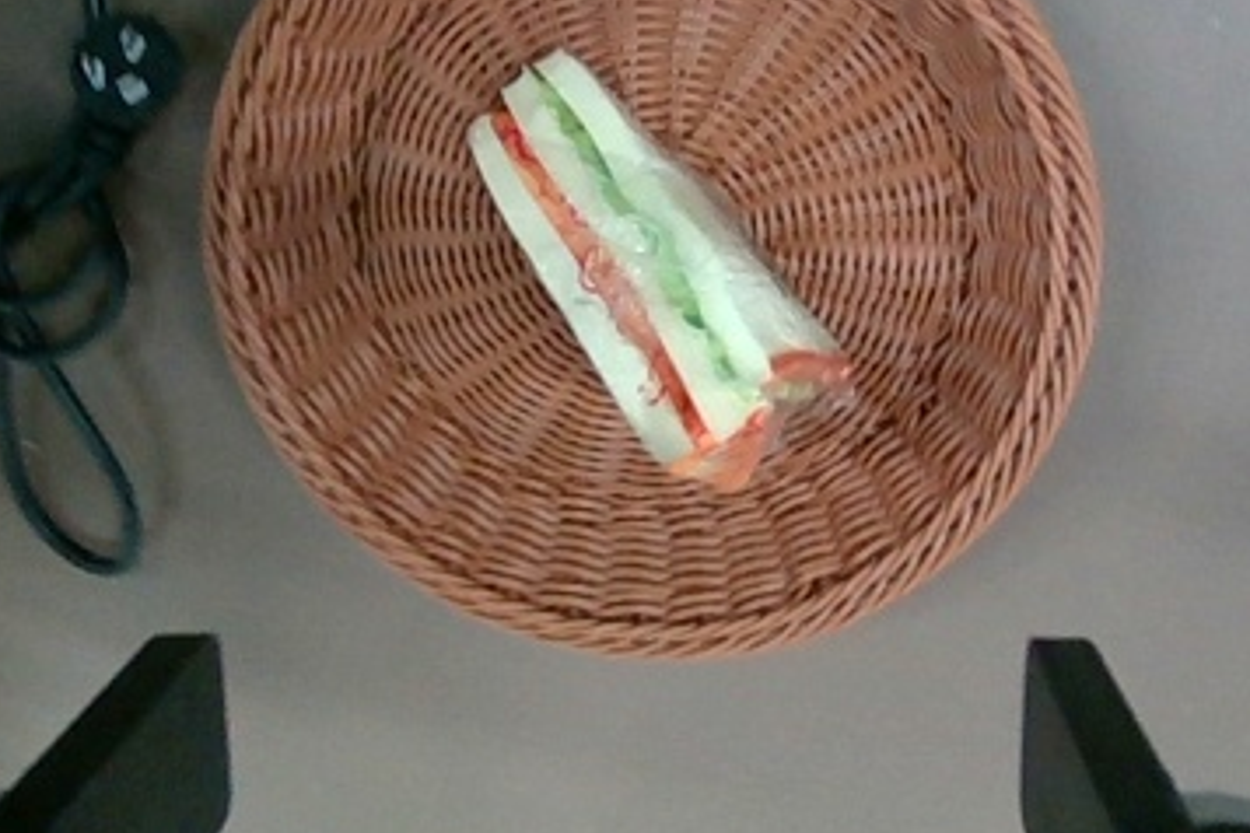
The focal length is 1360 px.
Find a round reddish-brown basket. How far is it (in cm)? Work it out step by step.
Position in the image: (309, 379)
Edges: (208, 225), (1101, 225)
Apparent span = 1101 − 208 = 893 px
Physical span ≈ 29.1 cm
Distance from the camera = focal length × physical span ÷ apparent span = 1360 × 29.1 ÷ 893 = 44.3 cm
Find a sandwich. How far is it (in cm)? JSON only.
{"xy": [656, 264], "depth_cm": 40.2}
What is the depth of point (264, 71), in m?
0.43
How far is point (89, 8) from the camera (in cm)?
48.1
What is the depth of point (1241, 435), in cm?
50.4
